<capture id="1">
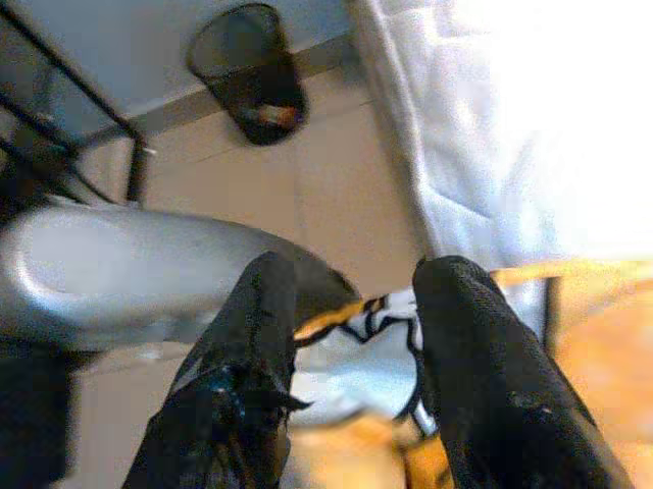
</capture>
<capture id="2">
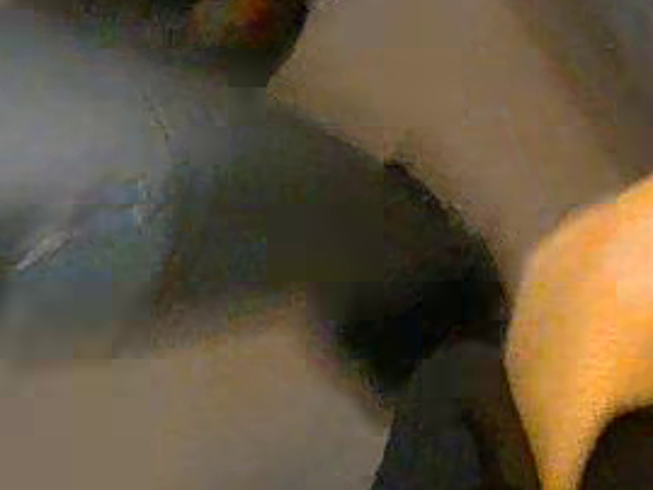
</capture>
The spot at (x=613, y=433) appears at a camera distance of 0.07 m.
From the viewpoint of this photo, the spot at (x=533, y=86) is 0.85 m away.
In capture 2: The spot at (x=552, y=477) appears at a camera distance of 0.07 m.
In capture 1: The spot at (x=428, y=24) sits 0.30 m from the camera.
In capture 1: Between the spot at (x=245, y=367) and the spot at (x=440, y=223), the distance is 0.23 m.
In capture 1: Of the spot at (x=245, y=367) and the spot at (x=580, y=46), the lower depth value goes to the spot at (x=245, y=367).
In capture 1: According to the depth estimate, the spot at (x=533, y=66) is 0.23 m from the camera.
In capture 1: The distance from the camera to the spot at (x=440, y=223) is 0.27 m.
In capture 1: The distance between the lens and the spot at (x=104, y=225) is 0.28 m.
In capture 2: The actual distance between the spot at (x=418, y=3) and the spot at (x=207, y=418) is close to 0.43 m.
